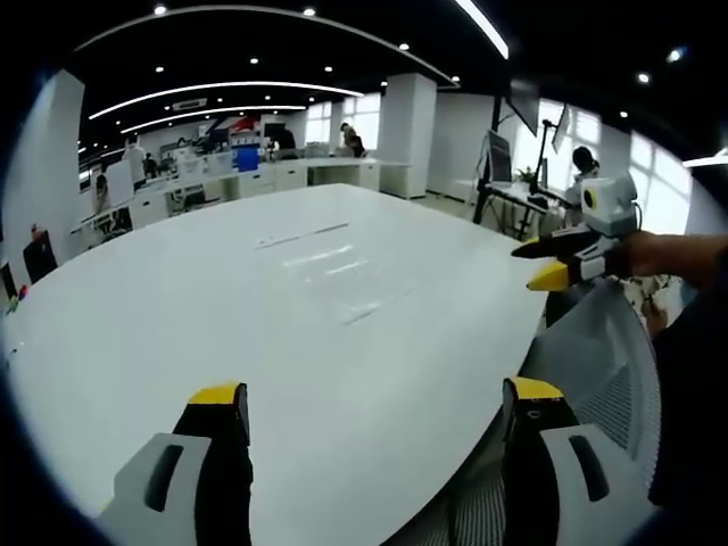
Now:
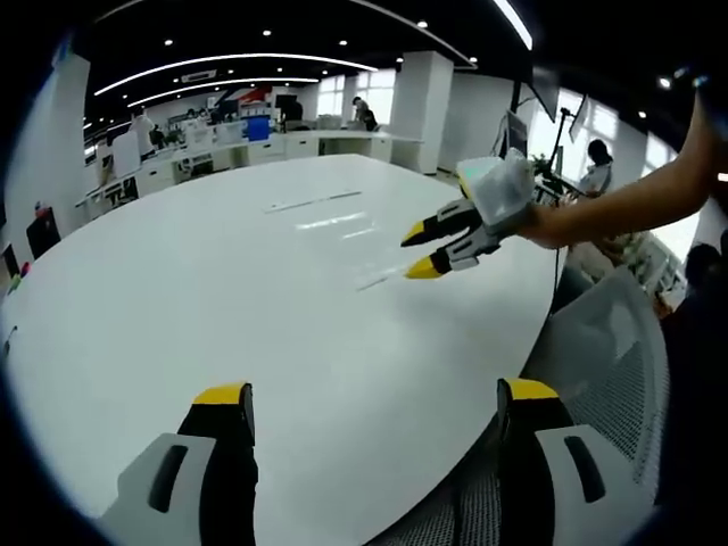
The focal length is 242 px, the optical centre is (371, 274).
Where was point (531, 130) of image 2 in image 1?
[516, 143]
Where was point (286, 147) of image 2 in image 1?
[275, 177]
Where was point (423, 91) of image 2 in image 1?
[408, 114]
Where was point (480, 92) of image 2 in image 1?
[464, 111]
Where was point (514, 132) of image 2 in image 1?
[496, 151]
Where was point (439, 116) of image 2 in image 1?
[425, 138]
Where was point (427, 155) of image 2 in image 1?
[414, 178]
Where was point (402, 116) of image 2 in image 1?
[388, 140]
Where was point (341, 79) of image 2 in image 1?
[328, 105]
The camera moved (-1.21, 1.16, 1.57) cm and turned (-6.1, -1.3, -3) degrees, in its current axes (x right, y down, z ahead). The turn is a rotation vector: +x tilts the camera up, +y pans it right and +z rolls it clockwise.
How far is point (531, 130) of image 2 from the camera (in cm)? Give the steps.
Match in image 1: (516, 143)
Lens distortion: too large to triangulate
Depth ~ 321.1 cm
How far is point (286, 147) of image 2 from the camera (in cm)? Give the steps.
Match in image 1: (275, 177)
Lens distortion: too large to triangulate
Depth ~ 219.6 cm
